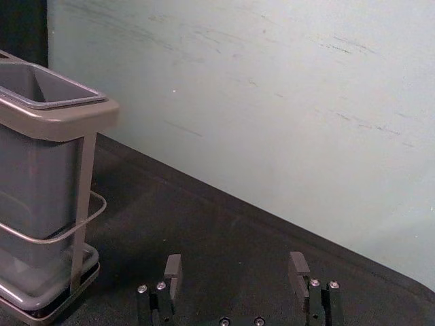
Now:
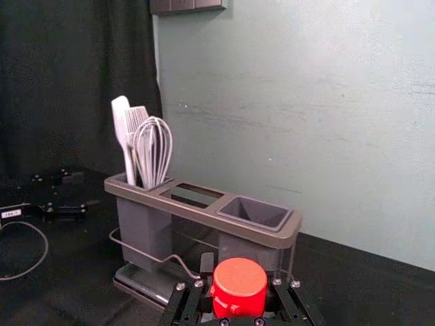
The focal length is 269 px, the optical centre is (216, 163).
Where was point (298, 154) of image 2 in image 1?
[204, 91]
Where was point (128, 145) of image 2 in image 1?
out of view
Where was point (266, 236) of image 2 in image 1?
[15, 112]
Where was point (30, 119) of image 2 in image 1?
out of view
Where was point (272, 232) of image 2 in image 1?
[28, 108]
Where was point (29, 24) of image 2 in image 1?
out of view
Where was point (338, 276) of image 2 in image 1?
[198, 219]
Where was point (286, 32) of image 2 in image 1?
out of view
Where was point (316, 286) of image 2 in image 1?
[167, 228]
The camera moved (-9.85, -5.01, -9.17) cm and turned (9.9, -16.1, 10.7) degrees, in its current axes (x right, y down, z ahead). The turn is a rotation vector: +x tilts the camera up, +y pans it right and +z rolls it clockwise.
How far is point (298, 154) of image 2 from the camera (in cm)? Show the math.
In image 1: (204, 91)
Lens distortion: small
Corrected for the turn = (204, 91) rotated by (-9.9, 16.1, -10.7) degrees = (271, 134)
Disparity in x = 271 - 298 = -27 px
Pixels from centre = 271 - 216 = 55 px
Depth = (focal length * move right - pixels from centre * move ahead) / disparity = (269 * (-9.85) - 55 * (-9.17)) / (-27) = (-2649.65 - (-504.35)) / (-27) = -2145.3 / (-27) = 79.5 cm
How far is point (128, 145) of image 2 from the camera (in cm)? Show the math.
In image 1: out of view, so can't triangulate
Depth by eye ~ 33.7 cm
